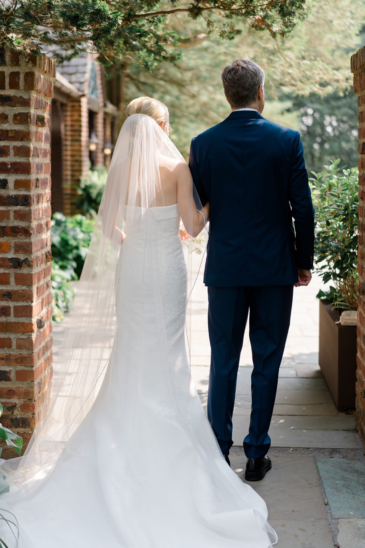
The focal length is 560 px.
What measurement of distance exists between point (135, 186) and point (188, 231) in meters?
0.36

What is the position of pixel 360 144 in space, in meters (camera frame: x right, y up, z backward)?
(1.10, 0.80, -3.49)

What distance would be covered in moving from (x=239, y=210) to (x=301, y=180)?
0.35 metres

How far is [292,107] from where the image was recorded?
1309 inches

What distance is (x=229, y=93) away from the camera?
2.98 meters

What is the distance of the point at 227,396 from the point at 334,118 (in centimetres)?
3272

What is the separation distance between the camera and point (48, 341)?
3.48 metres

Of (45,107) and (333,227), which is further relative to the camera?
(333,227)

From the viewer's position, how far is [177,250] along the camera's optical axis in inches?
118

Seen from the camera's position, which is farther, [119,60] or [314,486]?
[119,60]

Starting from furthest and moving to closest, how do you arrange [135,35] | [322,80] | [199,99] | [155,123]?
1. [199,99]
2. [322,80]
3. [135,35]
4. [155,123]

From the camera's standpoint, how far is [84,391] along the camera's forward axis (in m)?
3.01

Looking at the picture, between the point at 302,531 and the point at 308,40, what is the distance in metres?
10.3

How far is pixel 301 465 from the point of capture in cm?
326

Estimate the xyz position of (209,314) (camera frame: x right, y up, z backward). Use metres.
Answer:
(0.15, -0.23, -3.13)

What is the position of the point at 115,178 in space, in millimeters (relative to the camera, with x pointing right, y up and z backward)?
(-351, 500, -2955)

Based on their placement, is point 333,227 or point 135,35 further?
point 333,227

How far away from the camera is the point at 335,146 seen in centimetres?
3298

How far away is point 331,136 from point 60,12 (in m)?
32.8

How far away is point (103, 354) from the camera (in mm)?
3035

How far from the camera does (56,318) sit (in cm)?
649

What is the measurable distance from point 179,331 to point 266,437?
0.77 m

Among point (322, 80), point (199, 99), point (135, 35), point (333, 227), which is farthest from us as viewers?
point (199, 99)
